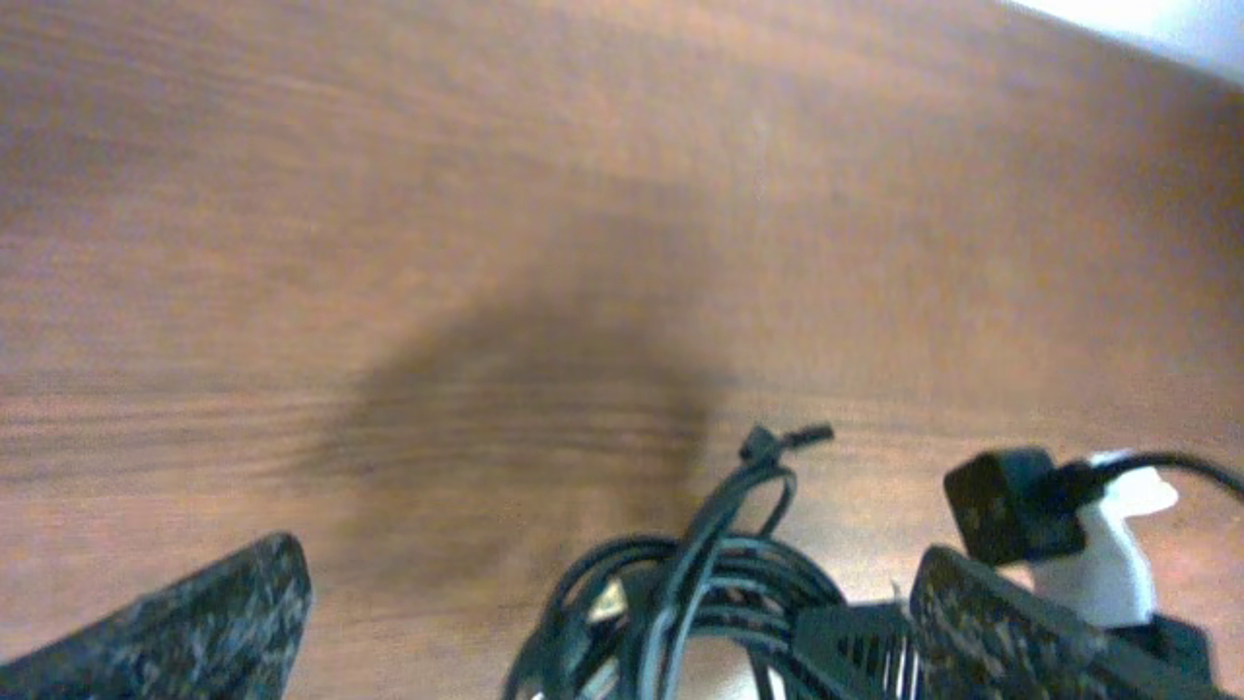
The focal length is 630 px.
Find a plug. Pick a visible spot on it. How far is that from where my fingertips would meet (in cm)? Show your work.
Where the fingertips would meet: at (617, 575), depth ≈ 9.5 cm
Plug: at (1017, 531), depth ≈ 22.1 cm
Ahead = object depth − fingertip depth = 22.1 − 9.5 = 12.6 cm
Right of the fingertips ≈ 14.0 cm
Down from the fingertips ≈ 3.0 cm
Distance = √(ahead² + right² + down²) = √(12.6² + 14.0² + 3.0²) = 19.1 cm
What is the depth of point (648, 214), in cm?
36.4
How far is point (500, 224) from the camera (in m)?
0.328
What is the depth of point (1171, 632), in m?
0.183
